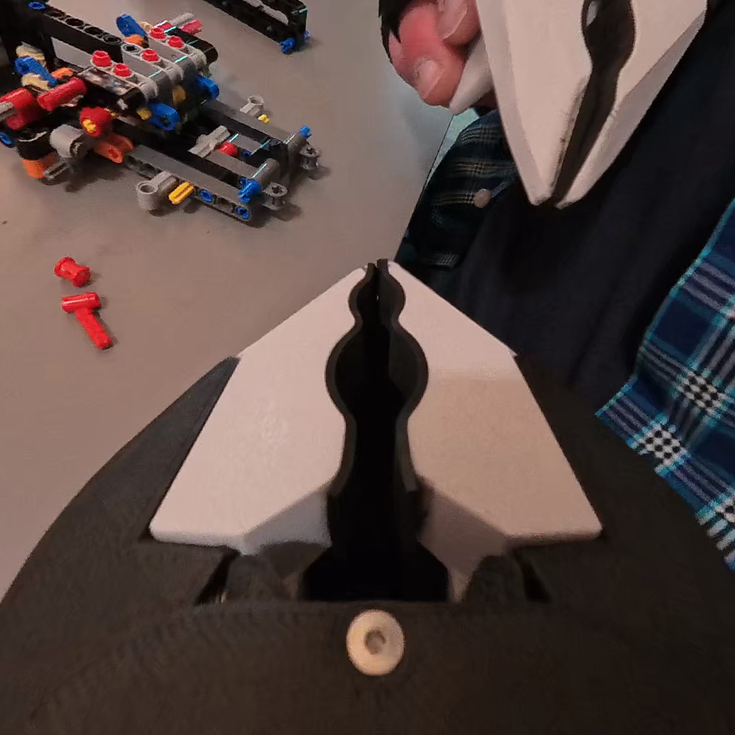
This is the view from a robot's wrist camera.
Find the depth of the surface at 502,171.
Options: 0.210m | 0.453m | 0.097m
0.210m
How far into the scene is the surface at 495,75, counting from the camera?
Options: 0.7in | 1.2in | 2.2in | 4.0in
4.0in
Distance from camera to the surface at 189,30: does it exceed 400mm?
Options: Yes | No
No
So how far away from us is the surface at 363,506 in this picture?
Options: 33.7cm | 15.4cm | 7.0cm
15.4cm
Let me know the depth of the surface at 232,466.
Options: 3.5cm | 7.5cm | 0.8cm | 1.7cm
7.5cm
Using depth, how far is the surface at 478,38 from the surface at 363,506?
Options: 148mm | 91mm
148mm
